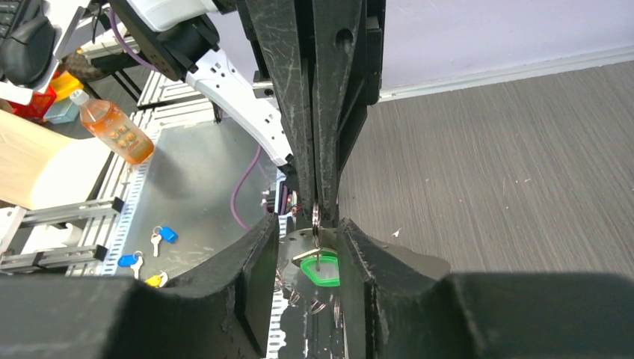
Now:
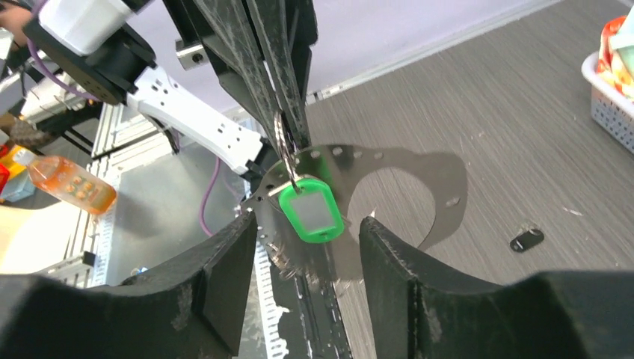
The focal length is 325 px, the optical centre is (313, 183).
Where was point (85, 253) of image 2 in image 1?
[116, 199]
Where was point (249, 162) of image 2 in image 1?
[289, 156]
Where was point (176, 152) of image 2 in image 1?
[218, 122]
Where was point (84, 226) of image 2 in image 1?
[119, 172]
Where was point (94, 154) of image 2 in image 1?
[140, 103]
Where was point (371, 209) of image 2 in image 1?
[396, 229]
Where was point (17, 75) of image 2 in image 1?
[90, 18]
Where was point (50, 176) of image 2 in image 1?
[99, 120]
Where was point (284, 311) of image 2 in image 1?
[290, 305]
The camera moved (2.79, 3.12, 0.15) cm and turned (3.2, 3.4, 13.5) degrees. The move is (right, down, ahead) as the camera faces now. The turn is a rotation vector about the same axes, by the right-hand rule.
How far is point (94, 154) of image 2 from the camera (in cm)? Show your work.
In image 1: (140, 103)
Lens distortion: small
With the camera's turn undone = (140, 103) rotated by (-3.2, -3.4, -13.5) degrees = (104, 165)
Shift in y = 165 - 154 = 11 px
Pixels from centre = 165 - 183 = -18 px
Depth = (focal length × move down - pixels from centre × move ahead) / shift = (325 × 3.12 - (-18) × 0.15) / 11 = (1014 - (-2.7)) / 11 = 1016.7 / 11 = 92.4 cm
